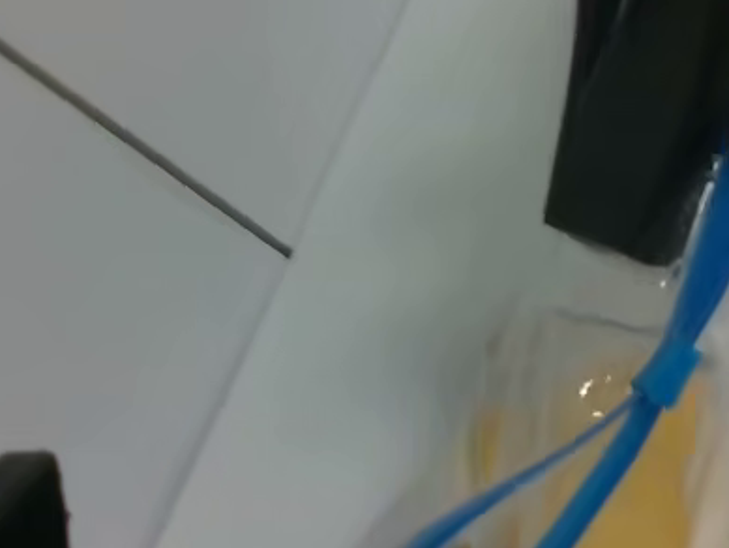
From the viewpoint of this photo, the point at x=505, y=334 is 467 mm away.
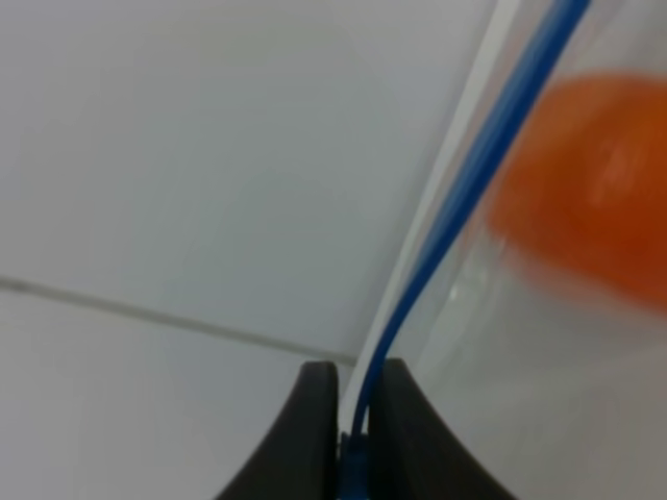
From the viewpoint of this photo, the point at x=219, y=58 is 410 mm away.
